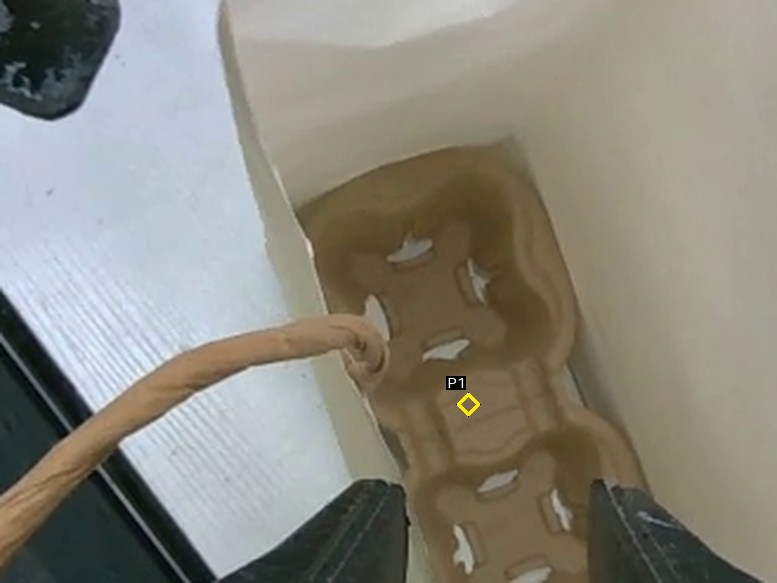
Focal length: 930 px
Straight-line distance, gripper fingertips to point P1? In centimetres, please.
Around 24 cm.
